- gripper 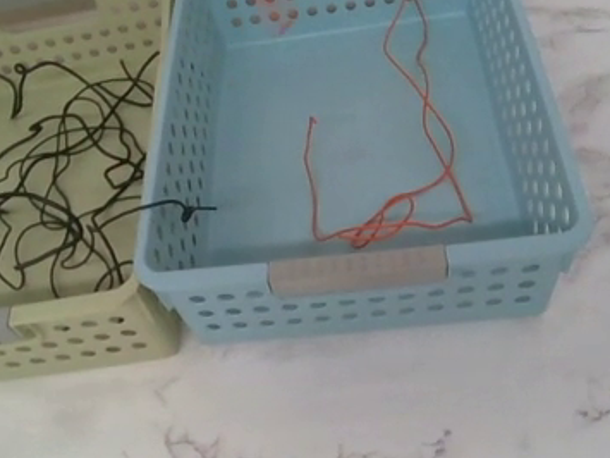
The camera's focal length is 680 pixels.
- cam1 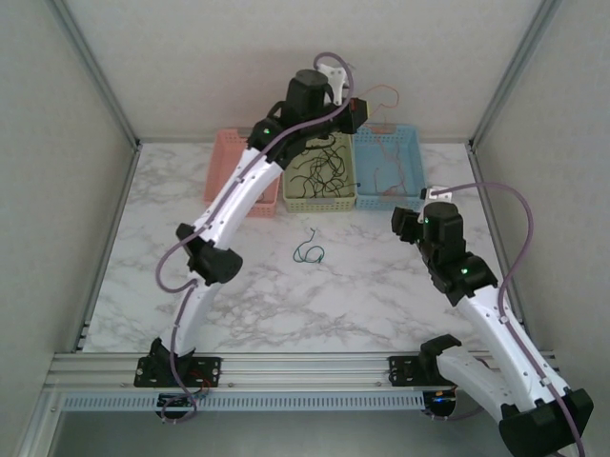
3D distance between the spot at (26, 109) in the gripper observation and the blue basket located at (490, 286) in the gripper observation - 38.9 cm
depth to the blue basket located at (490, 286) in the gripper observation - 33.0 cm
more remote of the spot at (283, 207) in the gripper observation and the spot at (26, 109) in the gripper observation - the spot at (26, 109) in the gripper observation
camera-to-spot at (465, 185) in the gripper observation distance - 42.0 cm
